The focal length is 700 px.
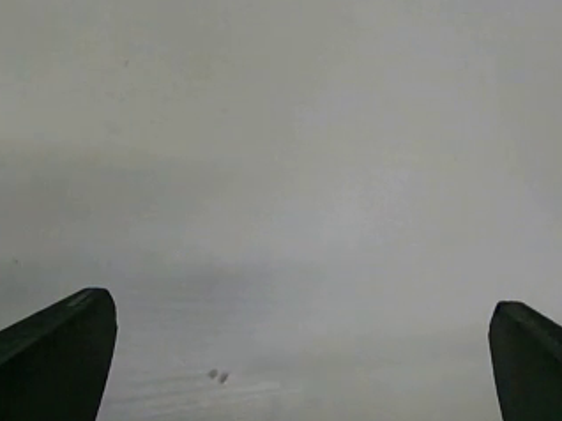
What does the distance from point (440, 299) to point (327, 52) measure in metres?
0.14

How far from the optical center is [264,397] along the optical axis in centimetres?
29.2

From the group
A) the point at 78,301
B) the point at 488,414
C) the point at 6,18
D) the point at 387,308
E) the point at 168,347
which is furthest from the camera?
the point at 488,414

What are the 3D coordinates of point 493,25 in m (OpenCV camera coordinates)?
(0.108, -0.094, 0.348)

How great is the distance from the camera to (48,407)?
0.12 metres

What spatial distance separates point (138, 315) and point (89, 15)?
10.7 cm

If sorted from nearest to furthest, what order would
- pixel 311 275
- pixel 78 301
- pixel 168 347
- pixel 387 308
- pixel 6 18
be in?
pixel 78 301
pixel 6 18
pixel 168 347
pixel 311 275
pixel 387 308

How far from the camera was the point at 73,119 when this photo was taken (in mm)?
242

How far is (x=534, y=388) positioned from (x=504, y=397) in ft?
0.07

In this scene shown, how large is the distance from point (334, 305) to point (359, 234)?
0.110ft

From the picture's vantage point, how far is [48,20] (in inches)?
9.25

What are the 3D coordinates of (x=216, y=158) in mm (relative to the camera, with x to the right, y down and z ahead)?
(-24, -20, 272)

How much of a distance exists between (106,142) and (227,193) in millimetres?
51

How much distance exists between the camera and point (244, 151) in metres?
0.28

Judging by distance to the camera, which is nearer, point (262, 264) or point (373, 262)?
point (262, 264)

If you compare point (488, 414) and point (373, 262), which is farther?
point (488, 414)

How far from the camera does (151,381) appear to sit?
264 millimetres

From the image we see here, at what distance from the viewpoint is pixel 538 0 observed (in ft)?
1.19

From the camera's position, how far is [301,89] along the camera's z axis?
0.29 m

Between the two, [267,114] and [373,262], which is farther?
[373,262]

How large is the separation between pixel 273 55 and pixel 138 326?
0.387ft

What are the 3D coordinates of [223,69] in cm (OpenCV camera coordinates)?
(-2.2, -5.4, 27.0)

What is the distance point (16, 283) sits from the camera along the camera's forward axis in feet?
0.78
